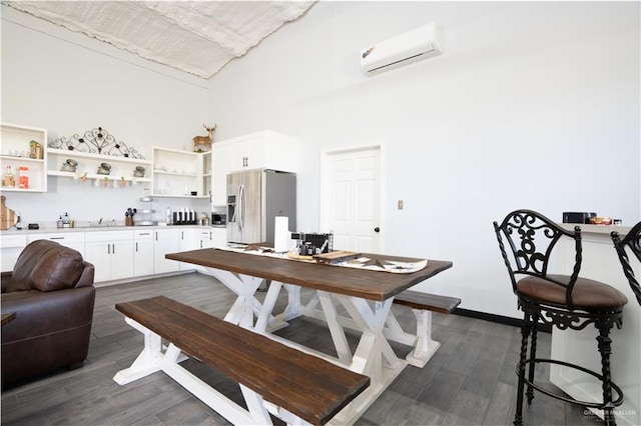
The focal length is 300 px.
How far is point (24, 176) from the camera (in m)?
4.250
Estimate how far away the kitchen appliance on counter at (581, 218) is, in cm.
179.2
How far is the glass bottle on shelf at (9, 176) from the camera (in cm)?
408.6
